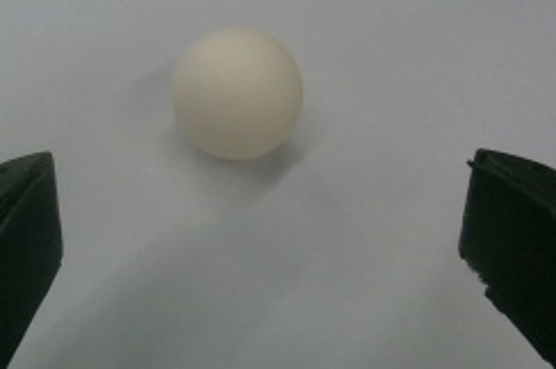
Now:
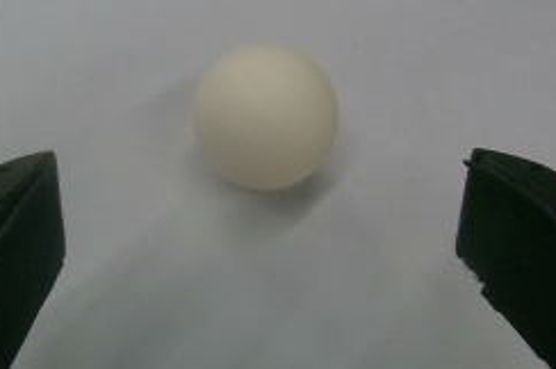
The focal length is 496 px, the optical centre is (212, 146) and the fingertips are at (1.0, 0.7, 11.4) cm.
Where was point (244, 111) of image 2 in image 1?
[217, 89]
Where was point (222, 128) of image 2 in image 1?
[198, 106]
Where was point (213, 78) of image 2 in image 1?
[189, 60]
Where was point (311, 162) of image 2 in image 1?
[279, 134]
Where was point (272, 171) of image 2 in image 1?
[244, 145]
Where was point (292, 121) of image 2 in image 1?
[260, 96]
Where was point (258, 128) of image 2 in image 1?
[230, 104]
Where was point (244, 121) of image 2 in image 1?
[218, 99]
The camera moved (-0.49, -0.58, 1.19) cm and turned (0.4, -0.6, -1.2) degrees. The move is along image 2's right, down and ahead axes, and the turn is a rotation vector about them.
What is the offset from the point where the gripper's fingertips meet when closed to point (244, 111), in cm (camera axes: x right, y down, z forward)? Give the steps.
In image 1: (217, 89)
Lens distortion: small
With the camera's turn undone = (217, 89) rotated by (-0.4, 0.6, 1.2) degrees = (223, 93)
Shift in x = 223 - 244 = -21 px
Pixels from centre = 223 - 212 = 11 px
Depth = (focal length * move right - pixels from centre * move ahead) / shift = (496 * (-0.49) - 11 * 1.19) / (-21) = (-243.04 - 13.09) / (-21) = -256.13 / (-21) = 12.2 cm
Right of the camera = (x - centre x) * depth / focal length = (244 - 212) * 12.2 / 496 = 0.8 cm
Down from the camera = (y - centre y) * depth / focal length = (111 - 146) * 12.2 / 496 = -0.9 cm
From the fingertips = (right, down, depth) - fingertips = (0.8, -0.9, 12.2) - (1.0, 0.7, 11.4) = (-0.2, -1.6, 0.8) cm
Between the fingers? maybe
